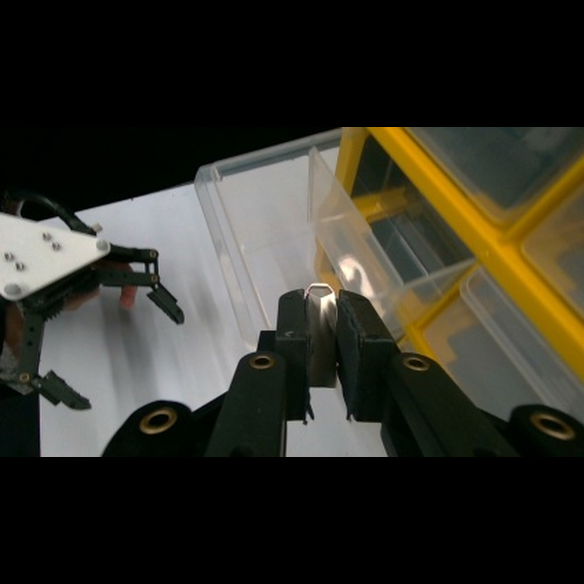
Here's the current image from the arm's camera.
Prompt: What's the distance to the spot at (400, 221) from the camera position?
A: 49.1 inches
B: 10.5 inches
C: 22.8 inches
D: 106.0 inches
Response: B

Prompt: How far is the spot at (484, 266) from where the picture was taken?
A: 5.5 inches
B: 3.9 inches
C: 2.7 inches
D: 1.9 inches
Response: A

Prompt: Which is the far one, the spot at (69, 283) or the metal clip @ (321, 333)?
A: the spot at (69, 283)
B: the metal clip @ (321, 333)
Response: A

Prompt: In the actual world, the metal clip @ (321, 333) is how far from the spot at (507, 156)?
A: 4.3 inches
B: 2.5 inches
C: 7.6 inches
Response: A

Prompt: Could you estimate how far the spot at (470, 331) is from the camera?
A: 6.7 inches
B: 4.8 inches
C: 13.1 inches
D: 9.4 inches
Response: A

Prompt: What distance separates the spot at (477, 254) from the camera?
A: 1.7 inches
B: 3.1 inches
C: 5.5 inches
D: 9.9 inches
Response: C

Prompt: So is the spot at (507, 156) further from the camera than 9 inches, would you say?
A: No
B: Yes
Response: A

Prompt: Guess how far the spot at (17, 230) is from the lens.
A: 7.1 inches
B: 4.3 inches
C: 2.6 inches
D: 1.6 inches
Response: A

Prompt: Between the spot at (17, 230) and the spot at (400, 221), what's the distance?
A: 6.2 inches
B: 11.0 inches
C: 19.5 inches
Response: B

